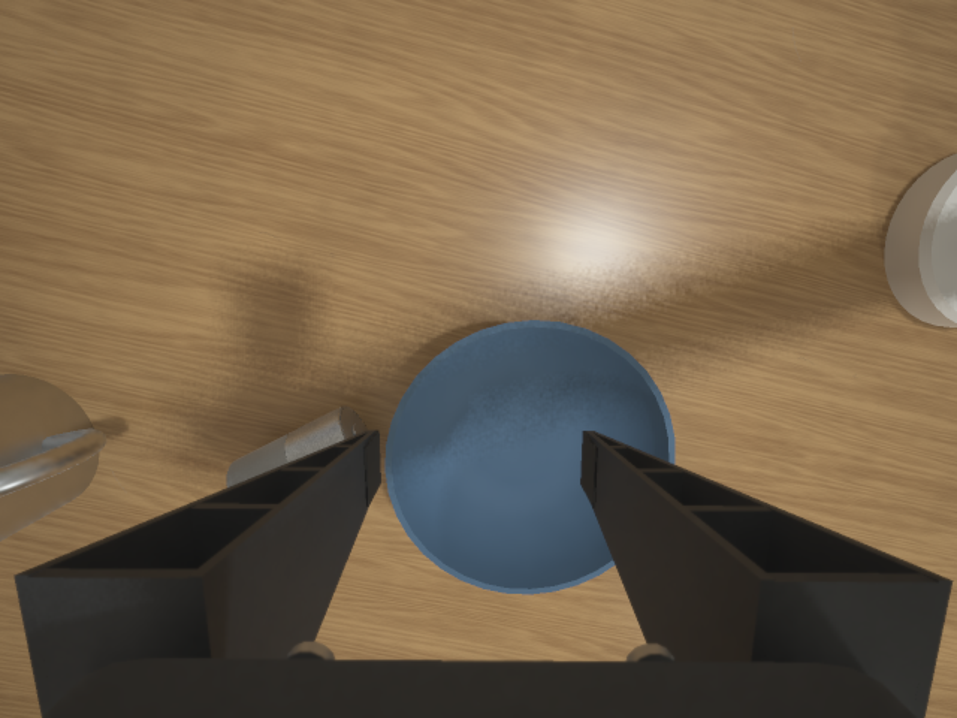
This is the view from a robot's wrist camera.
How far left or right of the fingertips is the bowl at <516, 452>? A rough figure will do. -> 2 cm to the right
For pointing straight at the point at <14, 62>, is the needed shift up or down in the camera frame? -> up
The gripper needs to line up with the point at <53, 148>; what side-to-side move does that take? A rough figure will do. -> 20 cm to the left
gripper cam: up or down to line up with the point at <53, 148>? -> up
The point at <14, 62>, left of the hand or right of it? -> left
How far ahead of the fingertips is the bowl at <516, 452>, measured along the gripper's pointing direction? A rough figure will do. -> 10 cm
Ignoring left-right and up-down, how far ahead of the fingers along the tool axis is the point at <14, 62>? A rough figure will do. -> 9 cm
